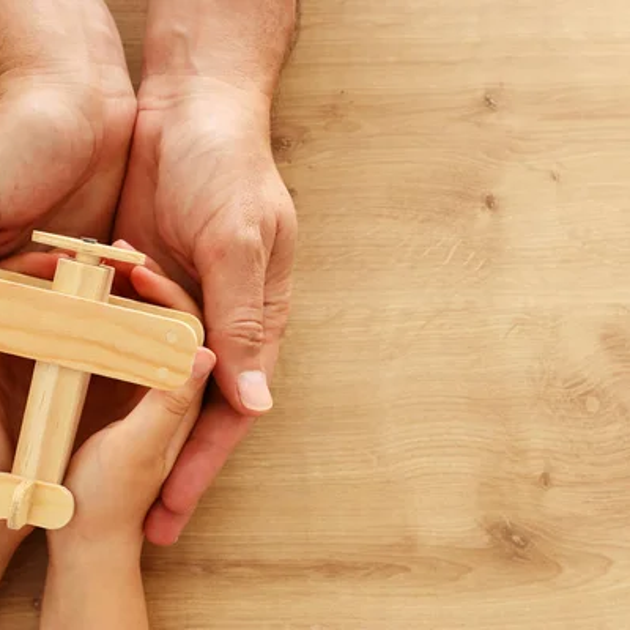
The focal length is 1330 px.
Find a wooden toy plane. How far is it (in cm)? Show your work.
Position in the image: (62, 358)
Endpoints: (18, 528), (93, 241)
Apparent span = sqrt((93 - 18)^2 + (528 - 241)^2) = 297 px
Real span ≈ 11.0 cm
Depth = focal length * real span / apparent span = 1330 * 11.0 / 297 = 49.3 cm
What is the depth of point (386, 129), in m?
0.614
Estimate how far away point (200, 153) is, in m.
0.558
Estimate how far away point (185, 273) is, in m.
0.571
